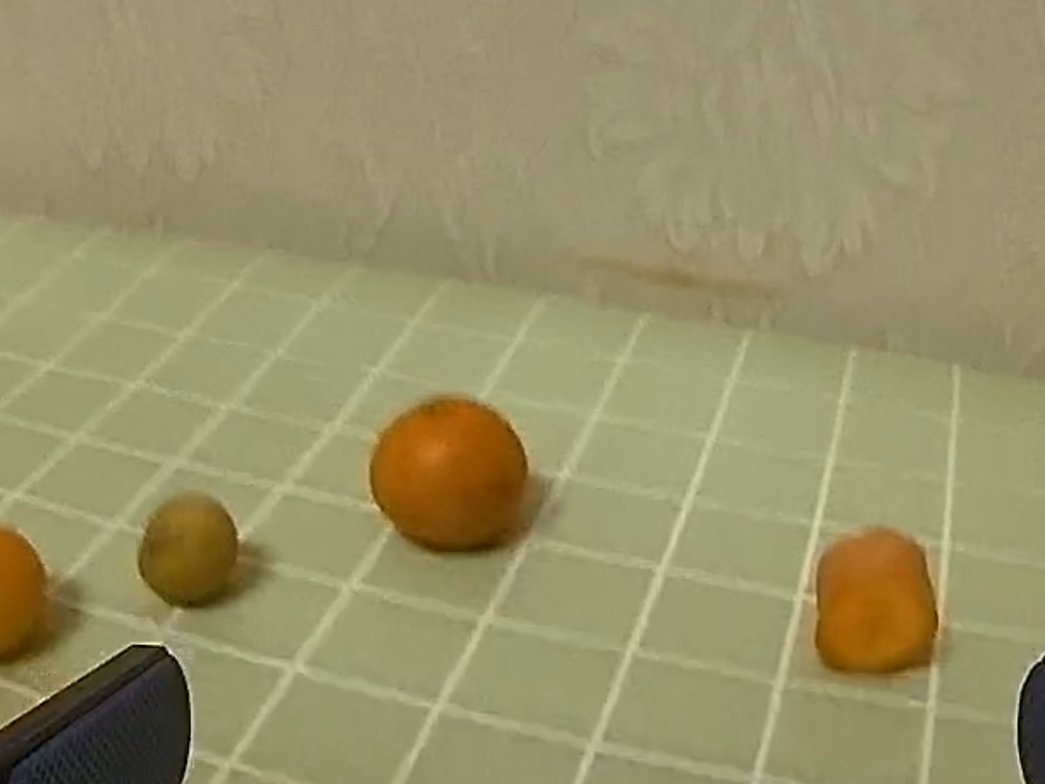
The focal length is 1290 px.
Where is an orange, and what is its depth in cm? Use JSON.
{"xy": [449, 470], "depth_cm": 33.6}
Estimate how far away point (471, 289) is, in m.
0.484
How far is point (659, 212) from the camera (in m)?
0.486
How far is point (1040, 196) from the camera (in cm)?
44.5
